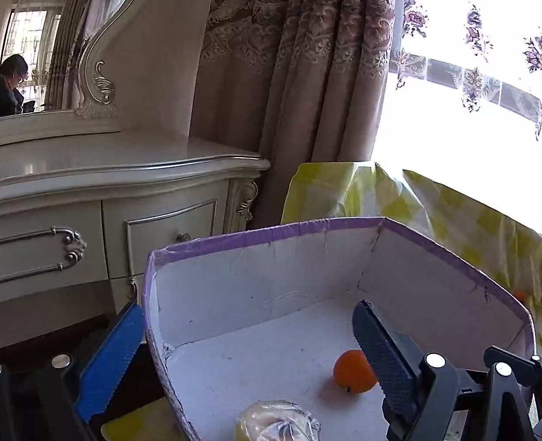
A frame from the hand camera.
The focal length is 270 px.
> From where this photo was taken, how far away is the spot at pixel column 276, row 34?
around 59.7 centimetres
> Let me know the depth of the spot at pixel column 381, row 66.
around 47.1 centimetres
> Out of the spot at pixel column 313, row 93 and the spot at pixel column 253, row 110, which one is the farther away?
the spot at pixel column 253, row 110
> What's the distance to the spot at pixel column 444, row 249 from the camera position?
around 28.9 centimetres
